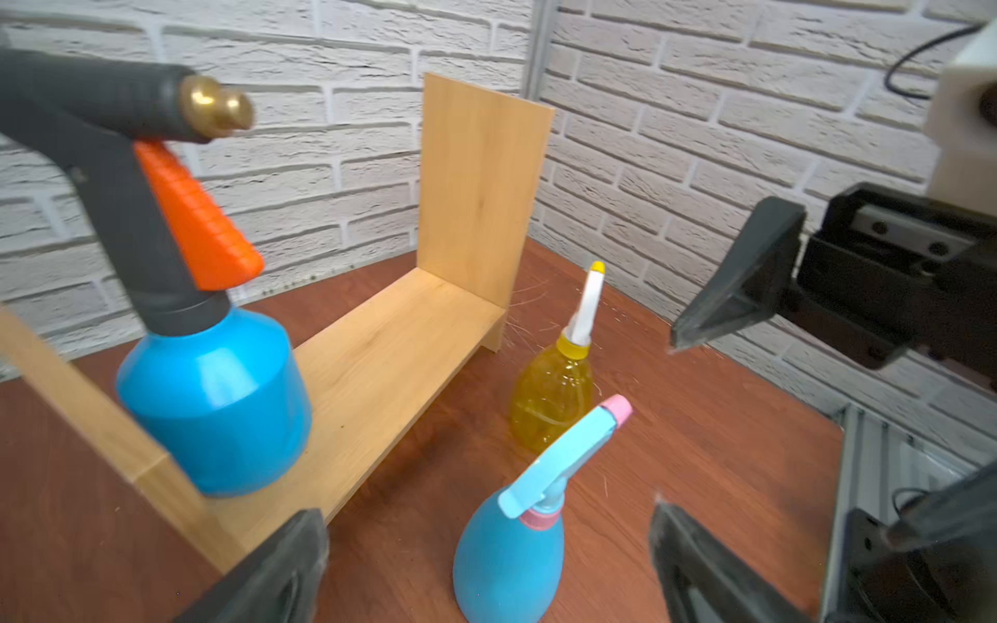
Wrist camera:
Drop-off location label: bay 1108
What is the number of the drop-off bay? 1108
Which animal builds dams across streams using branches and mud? The beaver
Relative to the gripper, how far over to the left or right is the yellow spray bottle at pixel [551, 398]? Right 2.5 inches
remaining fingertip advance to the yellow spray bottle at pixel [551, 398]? 9.3 inches
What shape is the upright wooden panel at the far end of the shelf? Rectangular
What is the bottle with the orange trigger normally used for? Spraying liquid
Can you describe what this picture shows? Several spray bottles and a light wooden shelf stand on a reddish-brown surface in front of white brick-patterned walls, with robot grippers in view.
